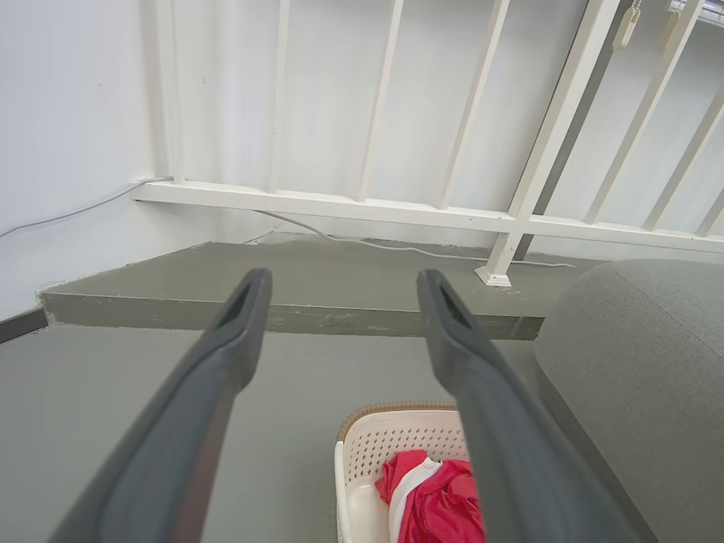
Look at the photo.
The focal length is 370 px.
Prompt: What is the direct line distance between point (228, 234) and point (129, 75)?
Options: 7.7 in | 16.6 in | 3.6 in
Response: 16.6 in

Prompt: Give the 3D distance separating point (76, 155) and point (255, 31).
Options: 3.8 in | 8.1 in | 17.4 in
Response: 17.4 in

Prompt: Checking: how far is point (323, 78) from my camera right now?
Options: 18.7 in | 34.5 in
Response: 34.5 in

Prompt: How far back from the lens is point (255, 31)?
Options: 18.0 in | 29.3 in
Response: 29.3 in

